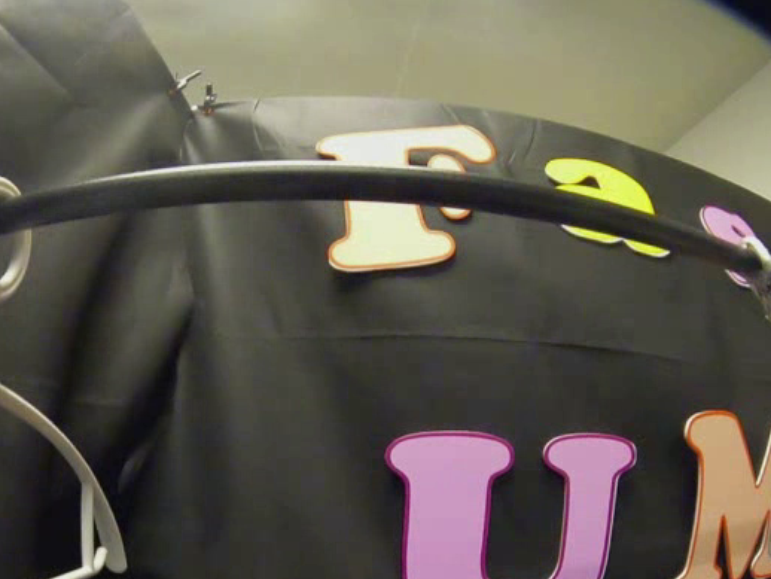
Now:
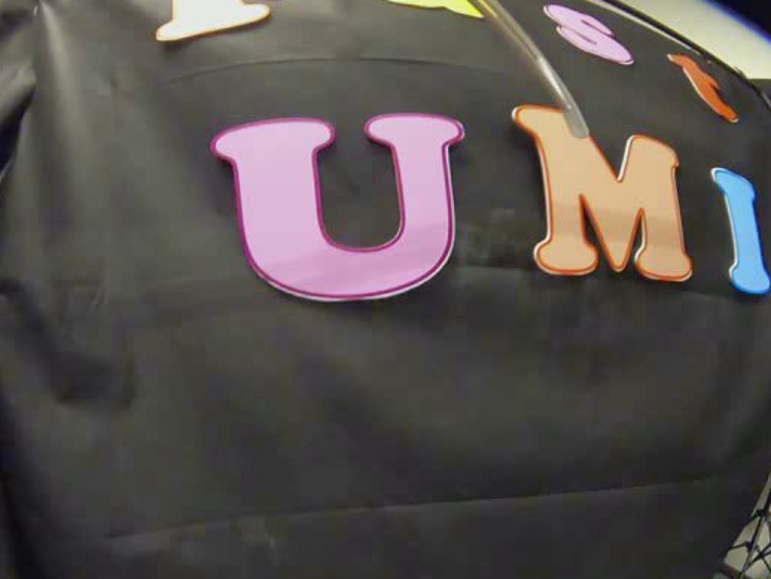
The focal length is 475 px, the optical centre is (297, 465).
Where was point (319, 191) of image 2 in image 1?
[487, 525]
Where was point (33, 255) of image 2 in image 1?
[187, 550]
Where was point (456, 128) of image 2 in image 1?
[630, 452]
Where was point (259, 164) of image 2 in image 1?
[433, 486]
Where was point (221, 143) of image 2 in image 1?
[395, 453]
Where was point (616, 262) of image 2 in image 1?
[735, 576]
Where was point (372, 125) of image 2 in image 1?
[551, 449]
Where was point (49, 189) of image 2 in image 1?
[207, 468]
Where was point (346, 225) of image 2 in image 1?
[506, 562]
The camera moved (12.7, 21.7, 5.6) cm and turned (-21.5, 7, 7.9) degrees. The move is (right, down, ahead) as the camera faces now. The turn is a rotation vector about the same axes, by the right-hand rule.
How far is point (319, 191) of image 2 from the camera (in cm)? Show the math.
Match in image 1: (487, 525)
Lens distortion: too large to triangulate
Depth ≈ 47.4 cm
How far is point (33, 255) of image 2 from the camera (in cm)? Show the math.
Match in image 1: (187, 550)
Lens distortion: too large to triangulate
Depth ≈ 46.4 cm
